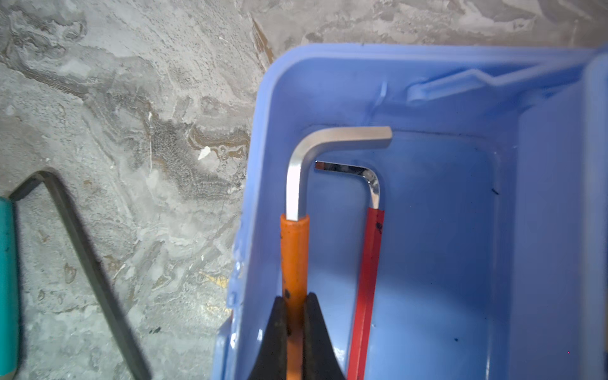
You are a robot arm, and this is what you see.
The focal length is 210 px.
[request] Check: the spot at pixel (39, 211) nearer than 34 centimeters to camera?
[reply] yes
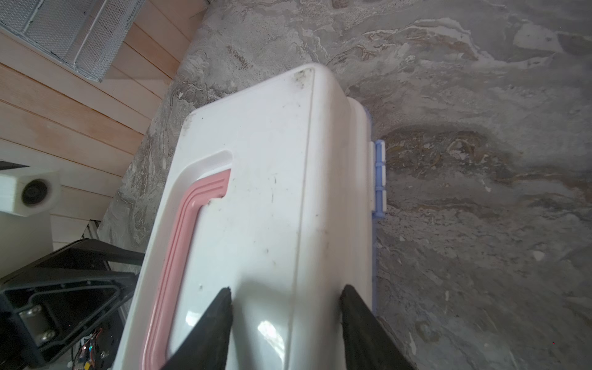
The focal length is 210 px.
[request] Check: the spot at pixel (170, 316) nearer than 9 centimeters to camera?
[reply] no
